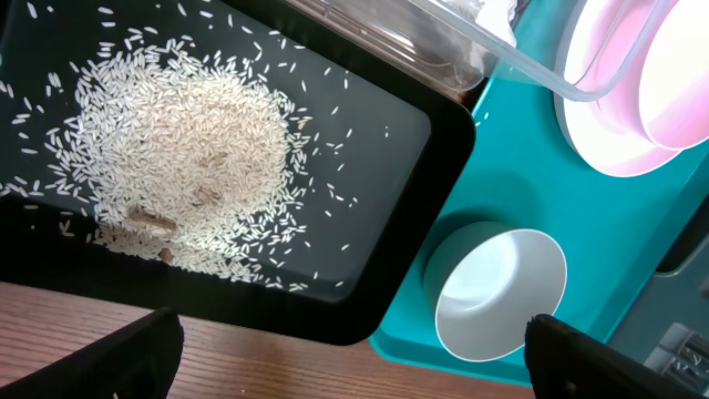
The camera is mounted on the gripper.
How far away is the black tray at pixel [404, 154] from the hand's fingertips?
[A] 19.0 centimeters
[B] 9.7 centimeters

[A] 19.0 centimeters

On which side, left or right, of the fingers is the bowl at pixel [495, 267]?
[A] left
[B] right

[B] right

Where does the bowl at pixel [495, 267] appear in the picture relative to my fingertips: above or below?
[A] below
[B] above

[B] above

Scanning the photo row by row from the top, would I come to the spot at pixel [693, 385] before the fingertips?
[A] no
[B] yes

[A] no

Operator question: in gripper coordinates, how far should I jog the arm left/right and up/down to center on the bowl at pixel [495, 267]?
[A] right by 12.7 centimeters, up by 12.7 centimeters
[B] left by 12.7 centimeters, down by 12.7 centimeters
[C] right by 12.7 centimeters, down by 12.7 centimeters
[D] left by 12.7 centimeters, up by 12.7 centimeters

[C] right by 12.7 centimeters, down by 12.7 centimeters

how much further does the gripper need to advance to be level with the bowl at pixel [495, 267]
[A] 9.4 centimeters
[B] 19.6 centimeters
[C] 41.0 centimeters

[B] 19.6 centimeters

